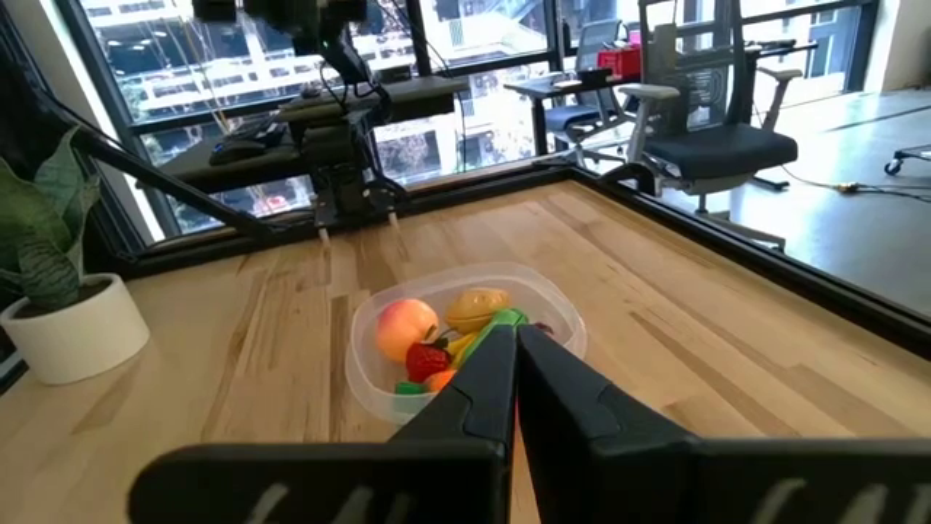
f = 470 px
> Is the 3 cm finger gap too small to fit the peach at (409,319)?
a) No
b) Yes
b) Yes
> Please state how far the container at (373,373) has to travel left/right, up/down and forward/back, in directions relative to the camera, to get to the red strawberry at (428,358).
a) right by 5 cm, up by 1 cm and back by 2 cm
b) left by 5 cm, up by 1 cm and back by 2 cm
a) right by 5 cm, up by 1 cm and back by 2 cm
